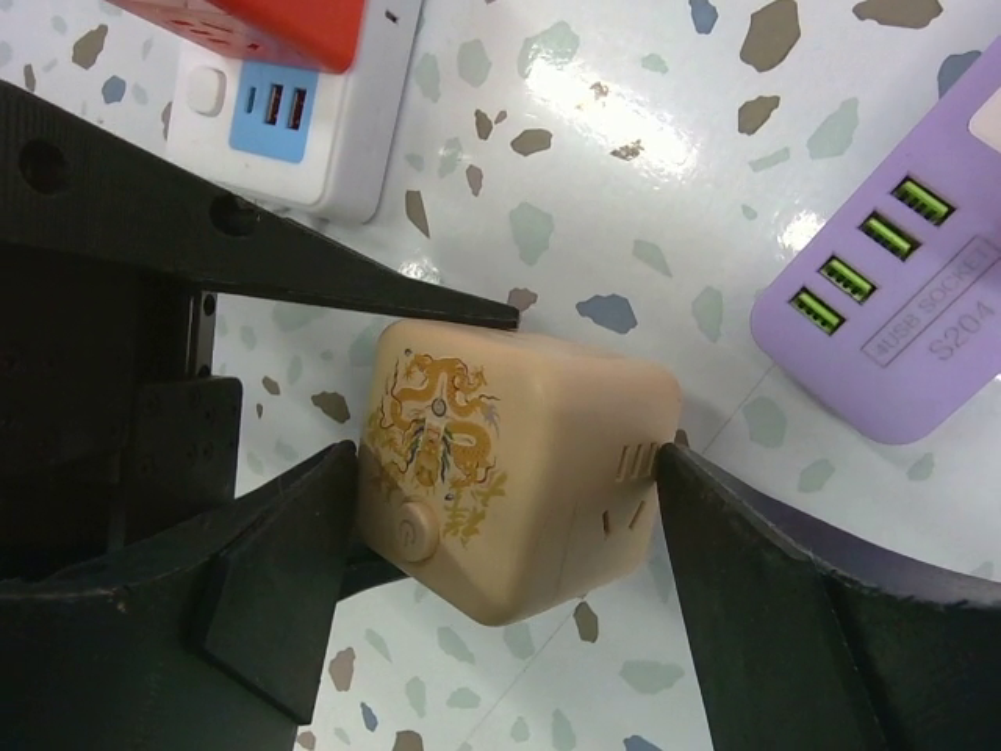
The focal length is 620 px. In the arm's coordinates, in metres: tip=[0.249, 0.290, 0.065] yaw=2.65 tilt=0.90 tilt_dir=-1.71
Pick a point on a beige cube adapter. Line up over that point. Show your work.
Beige cube adapter: at (509, 452)
Spot straight below the gripper: (507, 458)
Error right in the image: about 0.014 m
Error up in the image: about 0.006 m
Image right, in the arm's axes = (cos(yaw), sin(yaw)) = (cos(2.65), sin(2.65)) = (-0.882, 0.472)
Image up, in the arm's axes = (-sin(yaw), cos(yaw)) = (-0.472, -0.882)
Move = error right * image right + error up * image up = 0.014 * (-0.882, 0.472) + 0.006 * (-0.472, -0.882) = (-0.015, 0.001) m
Target = tip + move = (0.249, 0.290) + (-0.015, 0.001) = (0.234, 0.291) m
Distance to move = sqrt((-0.015)^2 + 0.001^2) = 0.015 m
Lined up before moving (within 0.02 m)? 0.015 < 0.02, so yes
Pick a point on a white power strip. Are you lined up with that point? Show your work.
White power strip: at (318, 129)
Spot straight below the gripper: (507, 458)
Error right in the image: about -0.076 m
Error up in the image: about 0.097 m
Image right, in the arm's axes = (cos(yaw), sin(yaw)) = (cos(2.65), sin(2.65)) = (-0.882, 0.472)
Image up, in the arm's axes = (-sin(yaw), cos(yaw)) = (-0.472, -0.882)
Move = error right * image right + error up * image up = -0.076 * (-0.882, 0.472) + 0.097 * (-0.472, -0.882) = (0.021, -0.121) m
Target = tip + move = (0.249, 0.290) + (0.021, -0.121) = (0.270, 0.169) m
Distance to move = sqrt(0.021^2 + (-0.121)^2) = 0.123 m
Lined up (within 0.02 m)? 0.123 >= 0.02, so no
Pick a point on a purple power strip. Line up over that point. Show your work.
Purple power strip: at (898, 359)
Spot straight below the gripper: (507, 458)
Error right in the image: about 0.085 m
Error up in the image: about 0.024 m
Image right, in the arm's axes = (cos(yaw), sin(yaw)) = (cos(2.65), sin(2.65)) = (-0.882, 0.472)
Image up, in the arm's axes = (-sin(yaw), cos(yaw)) = (-0.472, -0.882)
Move = error right * image right + error up * image up = 0.085 * (-0.882, 0.472) + 0.024 * (-0.472, -0.882) = (-0.086, 0.019) m
Target = tip + move = (0.249, 0.290) + (-0.086, 0.019) = (0.163, 0.309) m
Distance to move = sqrt((-0.086)^2 + 0.019^2) = 0.088 m
Lined up before moving (within 0.02 m)? 0.088 >= 0.02, so no
